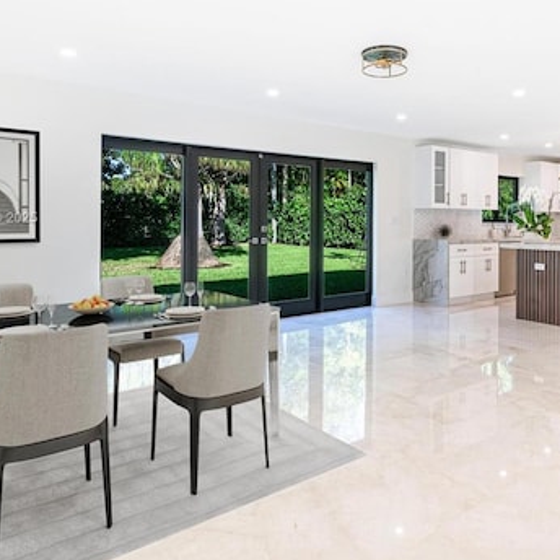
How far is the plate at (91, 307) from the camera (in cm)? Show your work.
Opposite edges: (69, 307), (112, 304)
Actual size ≈ 23.3 cm
Size in the image = √((112 - 69)² + (307 - 304)²) = 43 px
Focal length ≈ 520 px
Distance from the camera = focal length · actual size / size in the image = 520 · 23.3 / 43 = 281.8 cm
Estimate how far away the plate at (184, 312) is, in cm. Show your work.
Opposite edges: (164, 312), (204, 311)
Actual size ≈ 21.6 cm
Size in the image = √((204 - 164)² + (312 - 311)²) = 40 px
Distance from the camera = focal length · actual size / size in the image = 520 · 21.6 / 40 = 280.8 cm
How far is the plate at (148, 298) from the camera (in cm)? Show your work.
Opposite edges: (126, 300), (165, 297)
Actual size ≈ 23.9 cm
Size in the image = √((165 - 126)² + (300 - 297)²) = 39 px
Distance from the camera = focal length · actual size / size in the image = 520 · 23.9 / 39 = 318.7 cm
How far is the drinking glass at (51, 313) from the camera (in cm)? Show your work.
Opposite edges: (51, 302), (50, 328)
Actual size ≈ 13.3 cm
Size in the image = √((51 - 50)² + (328 - 302)²) = 26 px
Distance from the camera = focal length · actual size / size in the image = 520 · 13.3 / 26 = 266.0 cm
